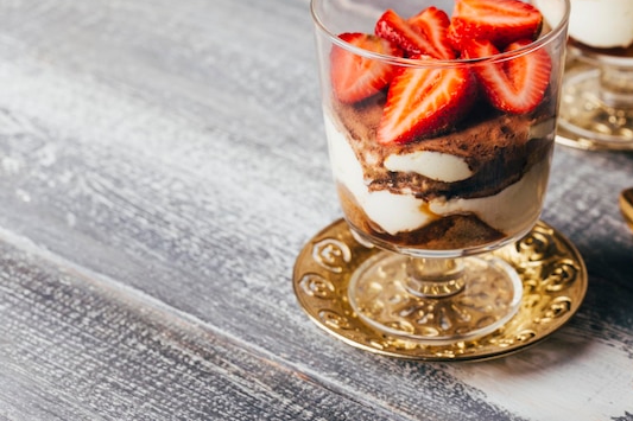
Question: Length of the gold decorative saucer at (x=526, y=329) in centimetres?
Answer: 10.1 cm

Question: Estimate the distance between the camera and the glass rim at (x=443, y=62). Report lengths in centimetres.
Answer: 54.9 cm

